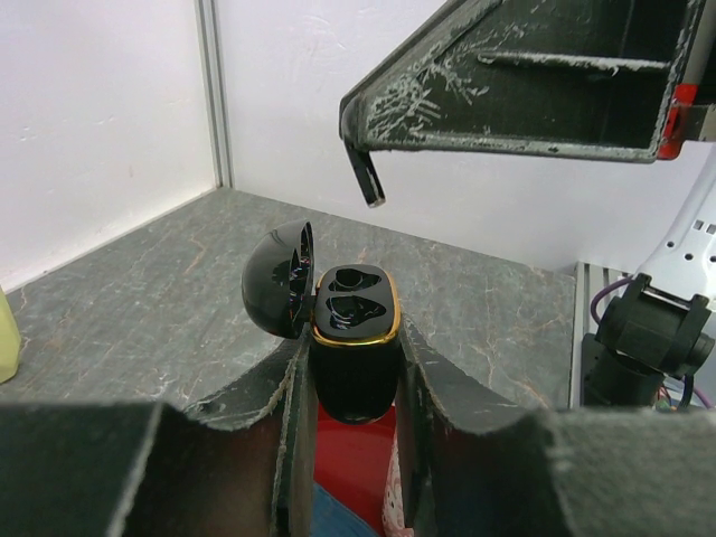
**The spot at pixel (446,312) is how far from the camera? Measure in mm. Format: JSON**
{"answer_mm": 605}

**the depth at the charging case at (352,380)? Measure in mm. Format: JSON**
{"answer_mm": 109}

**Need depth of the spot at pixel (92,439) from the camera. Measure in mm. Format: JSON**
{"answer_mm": 32}

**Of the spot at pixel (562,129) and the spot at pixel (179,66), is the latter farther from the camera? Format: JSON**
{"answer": true}

